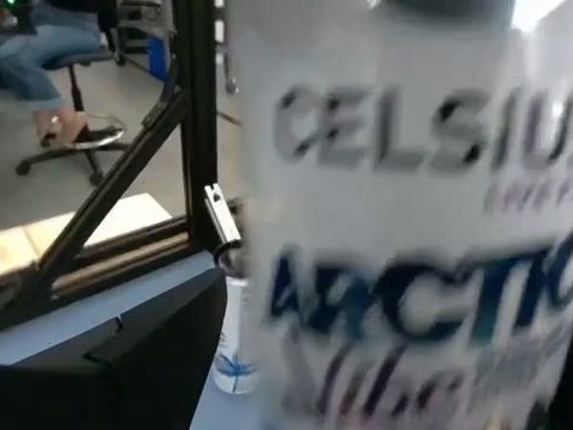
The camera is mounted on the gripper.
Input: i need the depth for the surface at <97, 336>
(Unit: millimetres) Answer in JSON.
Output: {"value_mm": 70}
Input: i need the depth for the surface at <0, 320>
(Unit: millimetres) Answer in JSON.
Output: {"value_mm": 466}
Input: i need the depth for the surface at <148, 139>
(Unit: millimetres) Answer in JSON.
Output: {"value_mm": 487}
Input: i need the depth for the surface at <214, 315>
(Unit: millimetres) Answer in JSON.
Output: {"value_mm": 98}
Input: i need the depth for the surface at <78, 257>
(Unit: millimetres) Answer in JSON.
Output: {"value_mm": 536}
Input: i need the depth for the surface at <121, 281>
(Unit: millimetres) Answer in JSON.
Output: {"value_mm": 546}
